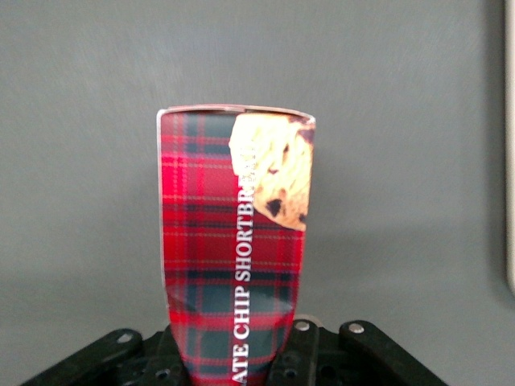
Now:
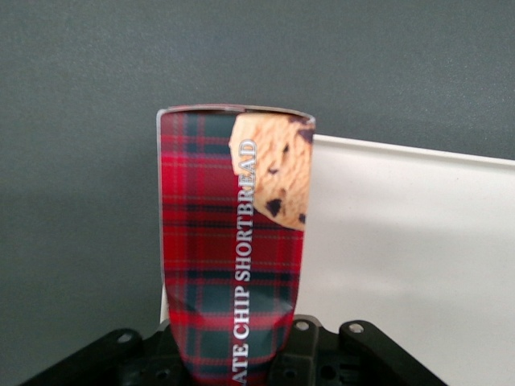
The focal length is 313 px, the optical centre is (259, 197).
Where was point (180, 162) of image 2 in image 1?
moved
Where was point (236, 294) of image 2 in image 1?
moved
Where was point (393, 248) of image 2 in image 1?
out of view
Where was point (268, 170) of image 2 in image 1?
moved
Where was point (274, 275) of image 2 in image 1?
moved
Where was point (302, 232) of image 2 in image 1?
moved
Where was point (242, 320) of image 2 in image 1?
moved
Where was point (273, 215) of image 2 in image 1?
moved
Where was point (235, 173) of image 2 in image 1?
moved
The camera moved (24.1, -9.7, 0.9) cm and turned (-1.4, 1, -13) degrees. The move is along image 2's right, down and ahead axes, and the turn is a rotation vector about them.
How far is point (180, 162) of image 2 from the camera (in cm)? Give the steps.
In image 1: it moved, so can't triangulate
Depth by eye ≈ 7.8 cm
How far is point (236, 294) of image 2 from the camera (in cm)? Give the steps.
In image 1: it moved, so can't triangulate
Depth by eye ≈ 8.3 cm
